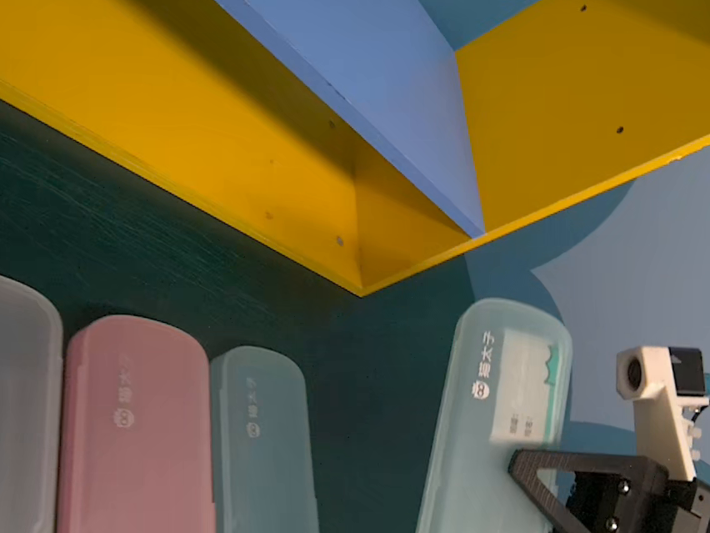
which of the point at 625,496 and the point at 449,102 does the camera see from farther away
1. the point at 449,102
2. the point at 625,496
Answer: 1. the point at 449,102
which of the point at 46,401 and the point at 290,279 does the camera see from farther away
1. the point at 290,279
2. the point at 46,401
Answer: 1. the point at 290,279
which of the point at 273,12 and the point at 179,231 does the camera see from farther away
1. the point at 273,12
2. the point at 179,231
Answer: 2. the point at 179,231
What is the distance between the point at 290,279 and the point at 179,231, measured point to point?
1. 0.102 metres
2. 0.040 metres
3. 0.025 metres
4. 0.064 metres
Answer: 1. 0.102 metres
